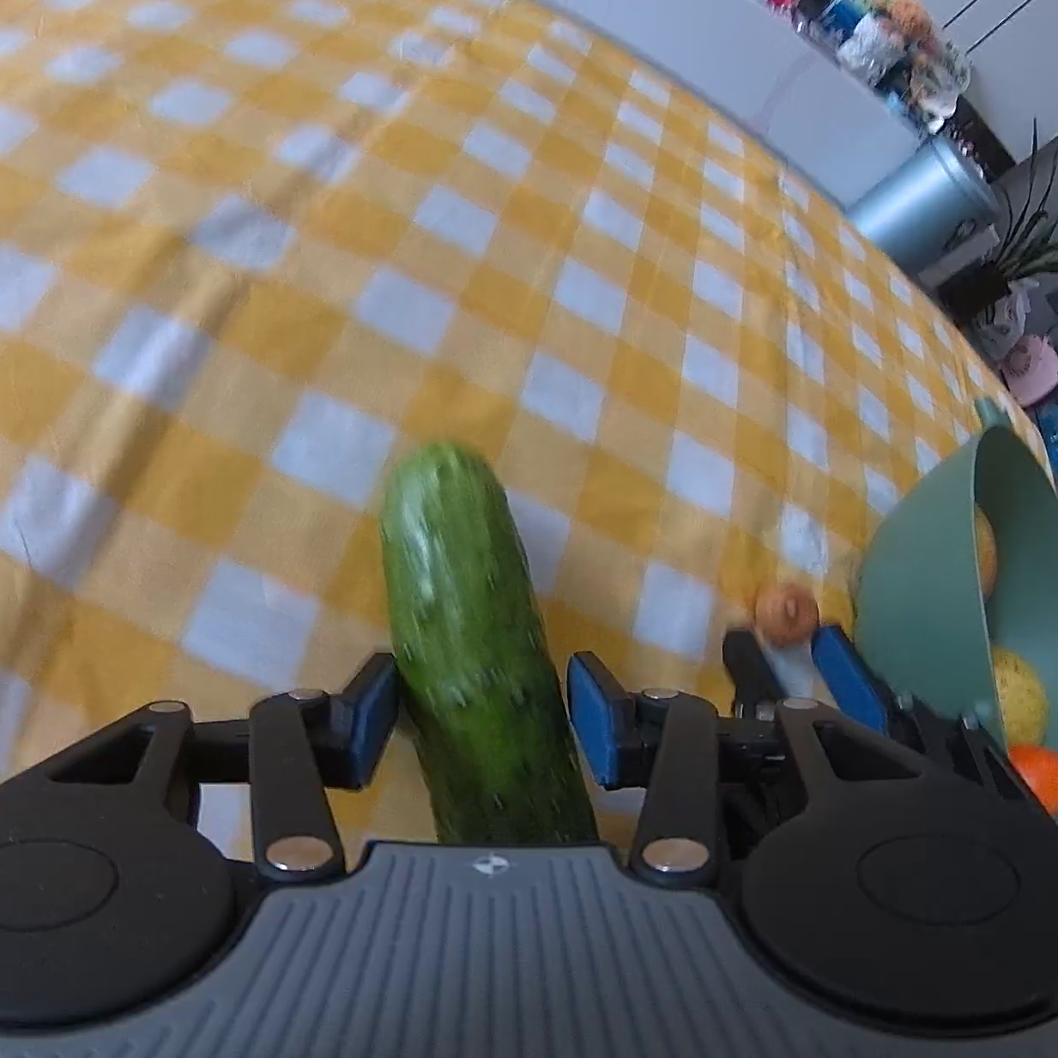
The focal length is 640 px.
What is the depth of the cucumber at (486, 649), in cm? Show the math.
Physical span ≈ 3.4 cm
Edges: (399, 670), (545, 635)
Span in pixels = √((545 − 399)² + (670 − 635)²) = 150 px
Depth = focal length × physical span ÷ span in pixels = 640 × 3.4 ÷ 150 = 14.5 cm
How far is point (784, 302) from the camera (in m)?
0.312
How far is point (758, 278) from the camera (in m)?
0.308
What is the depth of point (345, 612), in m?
0.169
